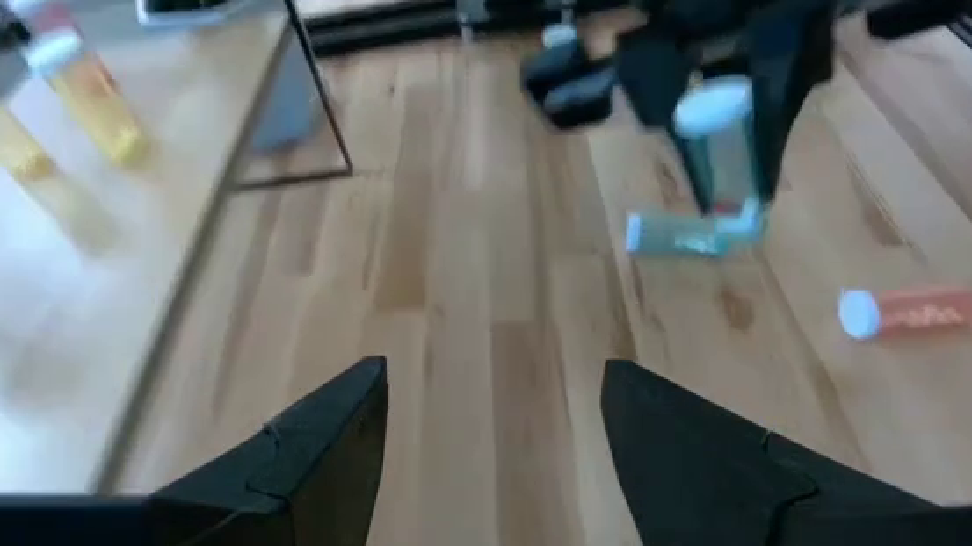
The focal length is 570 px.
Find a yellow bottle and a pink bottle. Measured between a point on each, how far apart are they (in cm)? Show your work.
Yellow bottle: at (60, 60), depth ≈ 26.5 cm
Pink bottle: at (881, 315), depth ≈ 30.9 cm
Difference across the image ≈ 43.7 cm
Depth difference = 30.9 − 26.5 = 4.4 cm
Distance = √(difference across the image² + depth difference²) = √(43.7² + 4.4²) = 43.9 cm
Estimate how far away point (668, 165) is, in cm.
43.8
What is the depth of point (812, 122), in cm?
43.9
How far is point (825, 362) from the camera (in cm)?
31.8
